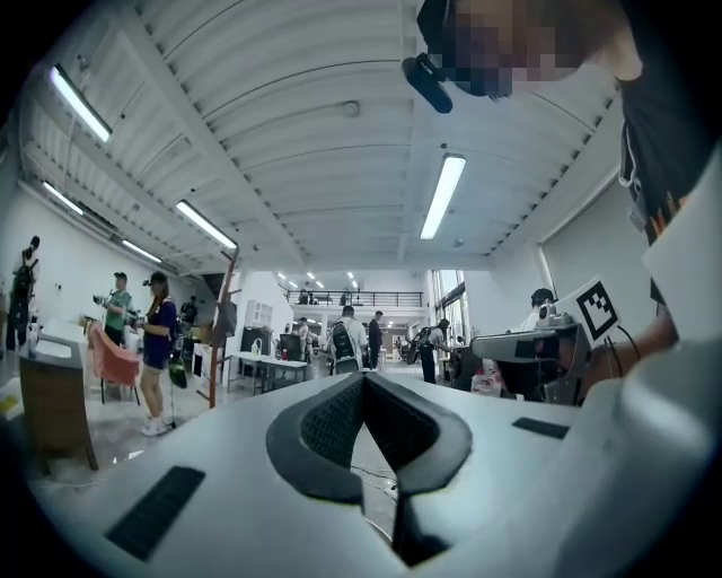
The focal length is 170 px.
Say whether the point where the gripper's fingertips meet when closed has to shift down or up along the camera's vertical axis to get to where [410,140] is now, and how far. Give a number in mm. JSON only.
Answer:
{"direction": "up", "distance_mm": 1377}

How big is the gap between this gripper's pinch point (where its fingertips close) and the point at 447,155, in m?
1.581

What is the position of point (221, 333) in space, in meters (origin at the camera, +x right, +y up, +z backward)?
(-0.765, -0.263, -0.754)

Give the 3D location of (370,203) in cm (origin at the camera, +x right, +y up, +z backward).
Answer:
(11.4, 106.8, -208.0)

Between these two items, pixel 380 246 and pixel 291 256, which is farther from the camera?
pixel 291 256

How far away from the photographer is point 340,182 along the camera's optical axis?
1.759 meters

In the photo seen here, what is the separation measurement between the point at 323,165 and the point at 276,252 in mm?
2316

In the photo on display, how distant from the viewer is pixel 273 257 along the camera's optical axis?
11.680 ft

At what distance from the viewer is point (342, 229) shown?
263.3 cm

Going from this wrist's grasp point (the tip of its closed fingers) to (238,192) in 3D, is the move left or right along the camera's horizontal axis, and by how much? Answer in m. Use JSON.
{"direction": "left", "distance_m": 1.457}

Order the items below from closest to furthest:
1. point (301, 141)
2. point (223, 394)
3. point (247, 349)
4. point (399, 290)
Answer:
point (301, 141), point (223, 394), point (247, 349), point (399, 290)

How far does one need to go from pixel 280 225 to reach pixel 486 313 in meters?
4.380

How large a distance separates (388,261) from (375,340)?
75.10 inches

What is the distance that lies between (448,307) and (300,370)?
5166mm

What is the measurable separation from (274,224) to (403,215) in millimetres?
1876

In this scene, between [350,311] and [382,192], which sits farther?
[350,311]

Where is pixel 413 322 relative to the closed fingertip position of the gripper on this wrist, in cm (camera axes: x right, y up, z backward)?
(185.7, -127.3, -579.3)

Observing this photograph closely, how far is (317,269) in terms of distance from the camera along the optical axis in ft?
11.236

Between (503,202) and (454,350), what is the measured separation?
2.790m

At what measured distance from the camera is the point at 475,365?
9.152 ft

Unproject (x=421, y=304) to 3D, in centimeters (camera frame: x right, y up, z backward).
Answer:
(215.7, -67.5, -593.0)

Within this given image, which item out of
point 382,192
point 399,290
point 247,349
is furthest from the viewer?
point 399,290

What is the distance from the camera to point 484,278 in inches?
130.62

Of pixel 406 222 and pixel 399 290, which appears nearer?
pixel 406 222

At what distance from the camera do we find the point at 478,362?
2791mm

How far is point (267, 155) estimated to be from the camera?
1361 mm

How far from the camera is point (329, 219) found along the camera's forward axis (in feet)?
7.873
